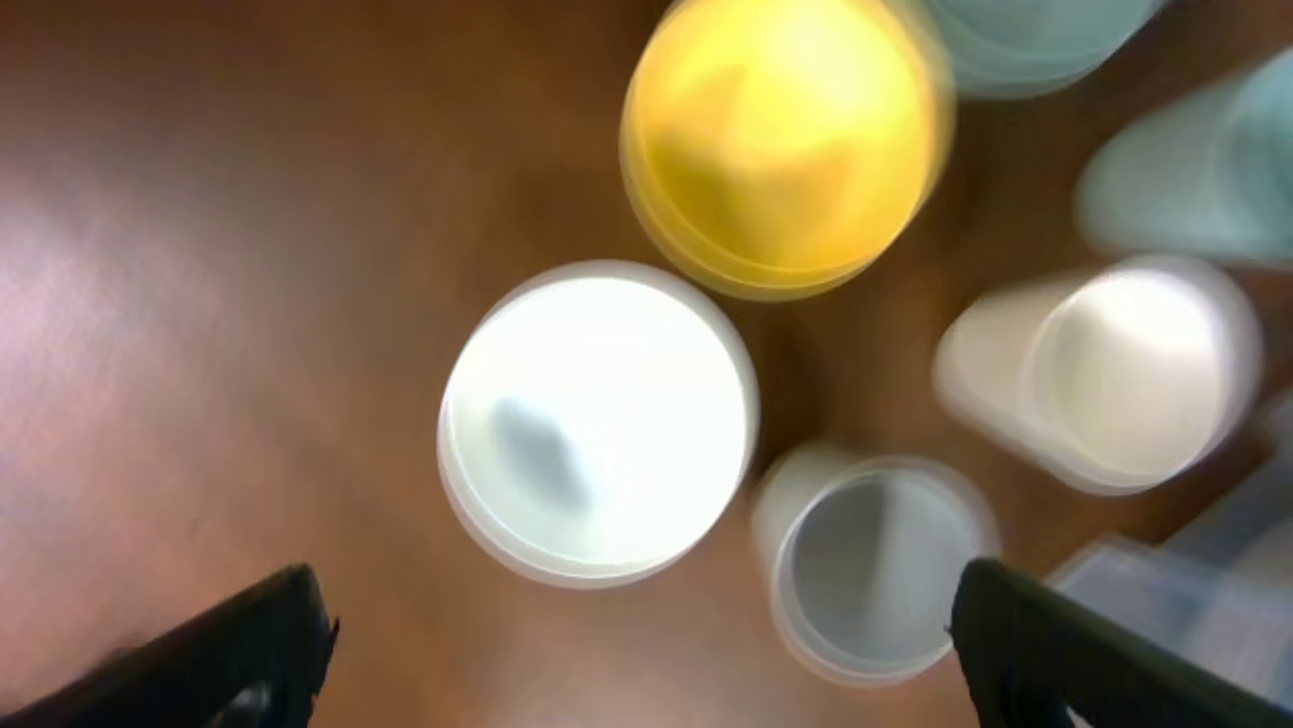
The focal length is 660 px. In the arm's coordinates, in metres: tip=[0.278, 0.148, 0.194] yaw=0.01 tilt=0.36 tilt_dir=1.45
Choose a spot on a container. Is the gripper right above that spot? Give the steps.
Container: pixel (599, 411)
Going straight down, the gripper lands at: (622, 396)
Offset right in the image: about -0.010 m
Offset up in the image: about -0.008 m
Image right, in the arm's axes = (cos(yaw), sin(yaw)) = (cos(0.01), sin(0.01)) = (1.000, 0.010)
Image up, in the arm's axes = (-sin(yaw), cos(yaw)) = (-0.010, 1.000)
Move = offset right * image right + offset up * image up = -0.010 * (1.000, 0.010) + (-0.008) * (-0.010, 1.000) = (-0.010, -0.008) m
New position = tip + move = (0.278, 0.148) + (-0.010, -0.008) = (0.268, 0.140) m
Distance to move = sqrt((-0.010)^2 + (-0.008)^2) = 0.013 m
Lined up (within 0.02 m)? 0.013 < 0.02, so yes
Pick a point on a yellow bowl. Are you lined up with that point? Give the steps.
Yellow bowl: pixel (788, 124)
Going straight down, the gripper lands at: (622, 396)
Offset right in the image: about 0.072 m
Offset up in the image: about 0.121 m
Image right, in the arm's axes = (cos(yaw), sin(yaw)) = (cos(0.01), sin(0.01)) = (1.000, 0.010)
Image up, in the arm's axes = (-sin(yaw), cos(yaw)) = (-0.010, 1.000)
Move = offset right * image right + offset up * image up = 0.072 * (1.000, 0.010) + 0.121 * (-0.010, 1.000) = (0.071, 0.122) m
New position = tip + move = (0.278, 0.148) + (0.071, 0.122) = (0.349, 0.270) m
Distance to move = sqrt(0.071^2 + 0.122^2) = 0.141 m
Lined up (within 0.02 m)? 0.141 >= 0.02, so no
